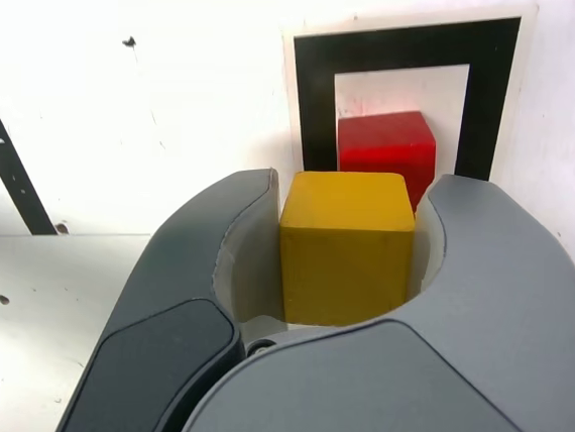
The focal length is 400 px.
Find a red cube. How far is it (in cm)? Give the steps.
Pixel: (394, 142)
Endpoints: (339, 160), (435, 160)
Size in pixels = 435 − 339 = 96 px
Actual size ≈ 4.0 cm
Depth = focal length × actual size ÷ size in pixels = 400 × 4.0 ÷ 96 = 16.7 cm
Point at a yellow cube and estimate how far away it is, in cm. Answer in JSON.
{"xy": [330, 272], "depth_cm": 12.3}
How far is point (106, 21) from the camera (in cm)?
18.7
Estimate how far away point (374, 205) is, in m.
0.127
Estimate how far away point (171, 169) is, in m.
0.226
